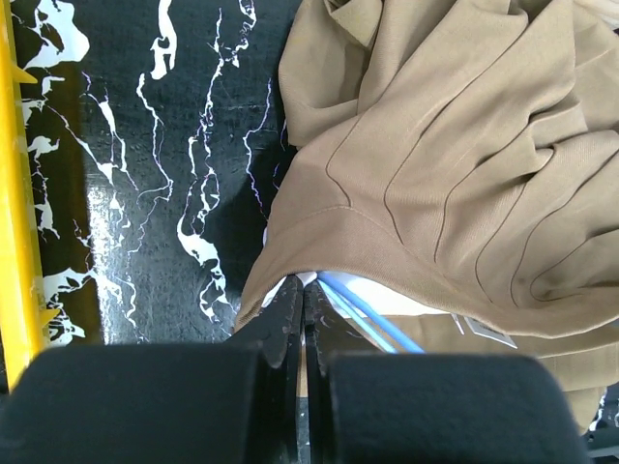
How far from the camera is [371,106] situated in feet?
0.725

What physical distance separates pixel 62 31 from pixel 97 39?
17mm

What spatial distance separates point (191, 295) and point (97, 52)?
15.2cm

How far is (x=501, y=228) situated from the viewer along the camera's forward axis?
0.844 feet

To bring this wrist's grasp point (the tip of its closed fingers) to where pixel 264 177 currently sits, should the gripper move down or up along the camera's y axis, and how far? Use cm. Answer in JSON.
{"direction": "up", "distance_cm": 5.7}

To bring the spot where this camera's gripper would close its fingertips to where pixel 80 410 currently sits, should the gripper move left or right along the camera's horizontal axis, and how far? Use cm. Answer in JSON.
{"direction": "left", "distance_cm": 1.7}

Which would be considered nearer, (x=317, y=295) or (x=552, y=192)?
(x=317, y=295)

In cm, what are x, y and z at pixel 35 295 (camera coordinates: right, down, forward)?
(-12.8, 2.8, 17.4)

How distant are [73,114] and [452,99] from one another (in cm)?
22.2

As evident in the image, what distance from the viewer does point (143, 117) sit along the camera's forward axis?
221 millimetres

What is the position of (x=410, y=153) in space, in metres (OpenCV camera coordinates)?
(0.061, -0.051, 0.231)

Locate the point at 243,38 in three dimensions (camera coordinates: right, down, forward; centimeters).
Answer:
(-4.2, -12.2, 23.2)

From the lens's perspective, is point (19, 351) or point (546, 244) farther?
point (546, 244)

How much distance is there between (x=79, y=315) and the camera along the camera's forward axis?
0.225 m

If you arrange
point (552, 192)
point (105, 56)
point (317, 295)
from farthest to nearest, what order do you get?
1. point (552, 192)
2. point (105, 56)
3. point (317, 295)

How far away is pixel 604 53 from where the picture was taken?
283mm

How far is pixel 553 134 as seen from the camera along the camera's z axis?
260mm

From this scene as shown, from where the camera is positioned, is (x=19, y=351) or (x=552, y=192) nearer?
(x=19, y=351)

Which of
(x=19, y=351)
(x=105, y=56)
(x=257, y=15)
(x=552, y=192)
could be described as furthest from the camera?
(x=552, y=192)

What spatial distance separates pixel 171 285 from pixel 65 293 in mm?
60

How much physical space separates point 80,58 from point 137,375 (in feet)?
0.772

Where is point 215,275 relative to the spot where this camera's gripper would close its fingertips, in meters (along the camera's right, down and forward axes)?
(-0.061, 0.007, 0.098)

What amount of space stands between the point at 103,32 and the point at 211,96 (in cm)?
6.6

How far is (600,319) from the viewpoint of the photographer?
0.739 feet

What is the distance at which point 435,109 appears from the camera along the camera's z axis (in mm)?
228

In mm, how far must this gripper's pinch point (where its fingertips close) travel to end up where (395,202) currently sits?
109

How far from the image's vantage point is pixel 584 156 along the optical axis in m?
0.266
